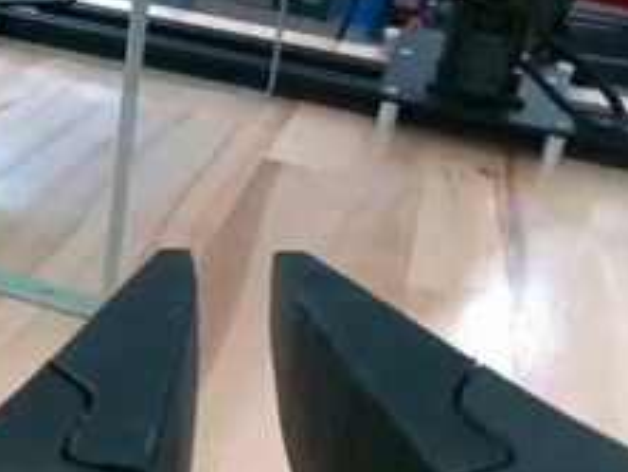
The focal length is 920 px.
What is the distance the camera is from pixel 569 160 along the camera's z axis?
2.084 feet

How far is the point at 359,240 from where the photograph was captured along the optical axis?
1.558 feet

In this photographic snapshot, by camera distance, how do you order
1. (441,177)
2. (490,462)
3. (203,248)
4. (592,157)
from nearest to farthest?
(490,462)
(203,248)
(441,177)
(592,157)

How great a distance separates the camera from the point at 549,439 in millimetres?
68

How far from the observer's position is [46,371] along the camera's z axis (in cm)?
7.5

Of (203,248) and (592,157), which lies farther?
(592,157)

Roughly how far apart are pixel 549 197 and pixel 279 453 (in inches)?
12.14

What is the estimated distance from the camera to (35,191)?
45.3cm

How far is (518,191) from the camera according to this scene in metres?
0.569

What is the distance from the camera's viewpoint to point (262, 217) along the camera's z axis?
478mm

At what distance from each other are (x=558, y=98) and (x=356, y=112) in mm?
134

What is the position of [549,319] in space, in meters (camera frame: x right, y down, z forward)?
(0.102, 0.036, 0.440)

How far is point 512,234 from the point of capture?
0.513 m

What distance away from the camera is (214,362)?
0.358 meters

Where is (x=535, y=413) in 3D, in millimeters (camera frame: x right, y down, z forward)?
(15, 13, 72)

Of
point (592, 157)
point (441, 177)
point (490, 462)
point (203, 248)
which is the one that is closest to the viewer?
point (490, 462)

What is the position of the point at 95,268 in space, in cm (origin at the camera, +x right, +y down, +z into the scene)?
(-9.7, 1.5, 39.9)

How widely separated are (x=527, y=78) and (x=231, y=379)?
1.339 feet

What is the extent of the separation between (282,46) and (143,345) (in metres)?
0.623

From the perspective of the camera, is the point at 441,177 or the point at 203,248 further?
the point at 441,177

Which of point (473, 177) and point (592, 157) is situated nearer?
point (473, 177)

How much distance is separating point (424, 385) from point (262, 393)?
27.6 centimetres

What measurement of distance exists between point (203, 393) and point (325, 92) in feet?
1.159
